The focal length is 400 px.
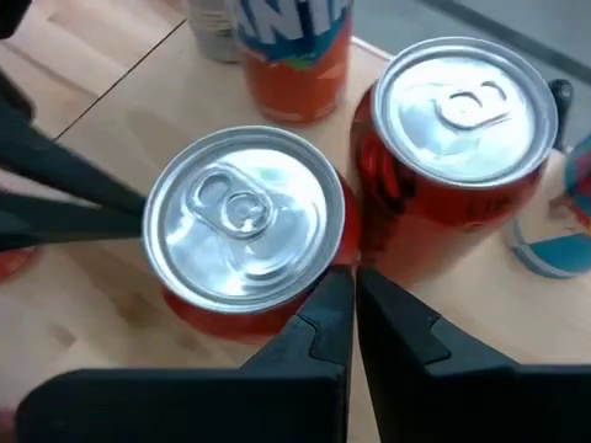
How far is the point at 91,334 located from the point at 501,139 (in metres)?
0.266

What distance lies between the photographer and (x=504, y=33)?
4.588ft

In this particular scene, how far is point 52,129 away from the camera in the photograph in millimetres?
330

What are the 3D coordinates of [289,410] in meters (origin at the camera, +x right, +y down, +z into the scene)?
(0.000, 0.016, 0.035)

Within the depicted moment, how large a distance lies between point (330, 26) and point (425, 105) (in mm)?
95

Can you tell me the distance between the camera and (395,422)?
7.0 centimetres

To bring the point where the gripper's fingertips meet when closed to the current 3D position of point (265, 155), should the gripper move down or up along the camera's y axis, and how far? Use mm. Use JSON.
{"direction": "up", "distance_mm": 37}

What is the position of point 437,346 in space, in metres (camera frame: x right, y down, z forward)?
(0.023, 0.020, 0.063)

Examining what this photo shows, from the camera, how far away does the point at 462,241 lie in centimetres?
13.2

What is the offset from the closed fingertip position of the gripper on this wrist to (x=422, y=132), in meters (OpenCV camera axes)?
(0.019, -0.044, 0.005)

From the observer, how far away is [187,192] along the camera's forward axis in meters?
0.114

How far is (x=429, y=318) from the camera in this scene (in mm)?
73

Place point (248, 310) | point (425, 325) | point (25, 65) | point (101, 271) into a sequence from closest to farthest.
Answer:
point (425, 325) < point (248, 310) < point (101, 271) < point (25, 65)

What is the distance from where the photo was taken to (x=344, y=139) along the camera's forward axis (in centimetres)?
25.4

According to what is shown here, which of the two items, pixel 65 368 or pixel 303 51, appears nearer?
pixel 303 51

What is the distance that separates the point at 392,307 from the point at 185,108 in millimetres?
234

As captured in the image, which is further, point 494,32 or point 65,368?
point 494,32

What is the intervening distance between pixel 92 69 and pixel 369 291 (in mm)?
355

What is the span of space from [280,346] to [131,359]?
0.232m

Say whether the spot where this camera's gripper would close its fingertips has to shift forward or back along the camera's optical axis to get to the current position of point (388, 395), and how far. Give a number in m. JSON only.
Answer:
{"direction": "back", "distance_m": 0.035}

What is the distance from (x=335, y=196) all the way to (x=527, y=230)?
0.463ft

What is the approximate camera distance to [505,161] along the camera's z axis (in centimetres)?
10.8

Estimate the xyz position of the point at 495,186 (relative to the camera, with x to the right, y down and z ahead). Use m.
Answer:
(0.055, -0.010, 0.106)

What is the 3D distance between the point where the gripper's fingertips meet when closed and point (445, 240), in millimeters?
40

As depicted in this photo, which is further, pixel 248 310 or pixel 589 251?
pixel 589 251

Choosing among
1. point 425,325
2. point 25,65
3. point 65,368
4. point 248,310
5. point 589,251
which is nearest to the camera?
point 425,325

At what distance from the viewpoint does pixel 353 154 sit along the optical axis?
0.132 metres
